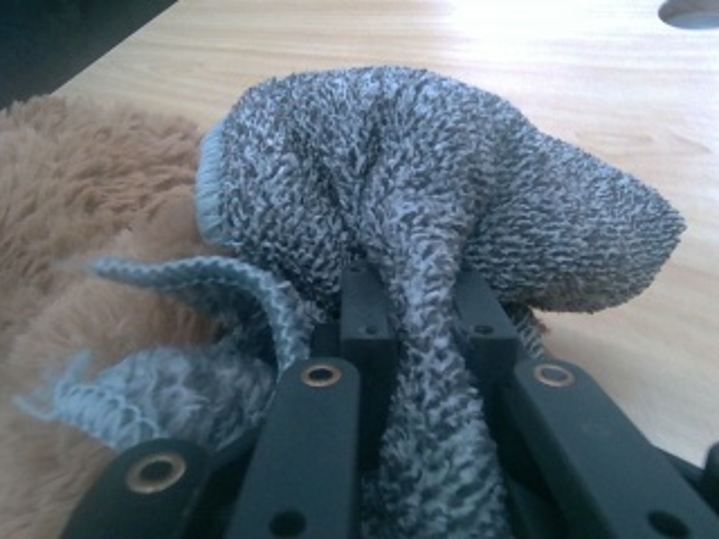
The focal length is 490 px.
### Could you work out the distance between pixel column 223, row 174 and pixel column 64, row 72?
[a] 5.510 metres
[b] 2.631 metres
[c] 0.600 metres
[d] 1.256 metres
[d]

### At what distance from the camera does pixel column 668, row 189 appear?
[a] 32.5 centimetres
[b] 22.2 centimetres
[b]

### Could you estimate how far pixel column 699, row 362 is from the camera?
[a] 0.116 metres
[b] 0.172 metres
[b]

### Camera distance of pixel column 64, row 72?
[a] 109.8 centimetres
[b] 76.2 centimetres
[a]

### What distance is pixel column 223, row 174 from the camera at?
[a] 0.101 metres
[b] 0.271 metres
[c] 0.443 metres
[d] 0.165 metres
[a]

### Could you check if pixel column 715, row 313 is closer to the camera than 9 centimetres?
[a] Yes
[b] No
[b]

